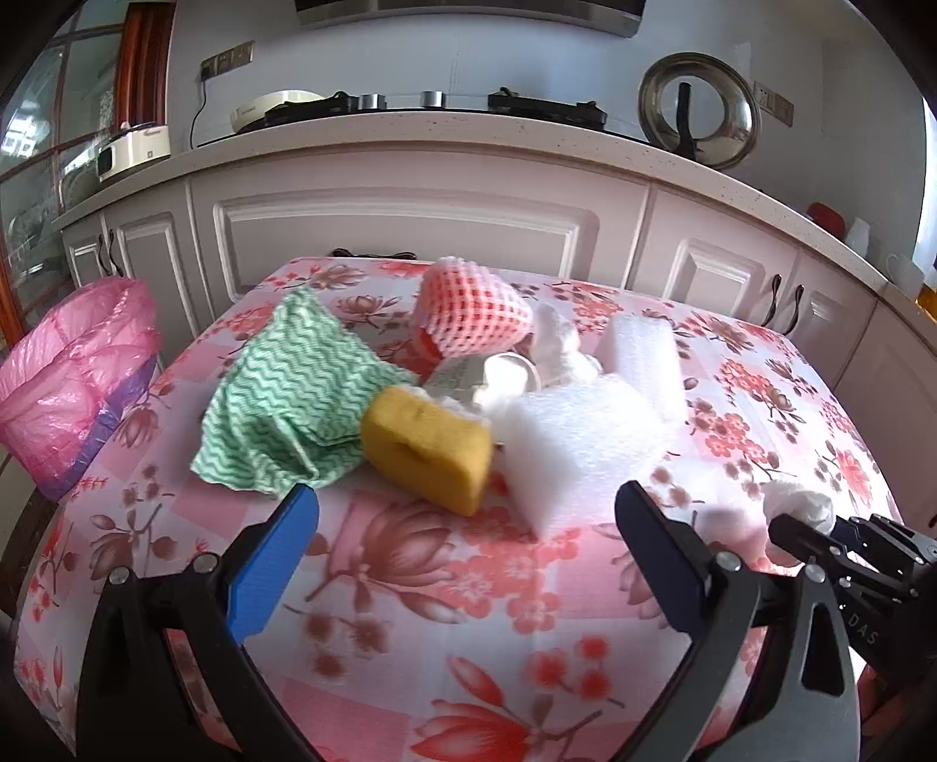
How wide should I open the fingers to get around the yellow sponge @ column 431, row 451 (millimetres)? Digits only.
63
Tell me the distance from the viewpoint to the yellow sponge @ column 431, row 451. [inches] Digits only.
6.0
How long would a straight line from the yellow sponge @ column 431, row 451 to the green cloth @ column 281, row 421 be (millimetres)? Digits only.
80
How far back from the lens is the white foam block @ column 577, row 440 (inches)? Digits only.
5.7
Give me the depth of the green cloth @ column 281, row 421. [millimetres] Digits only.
165
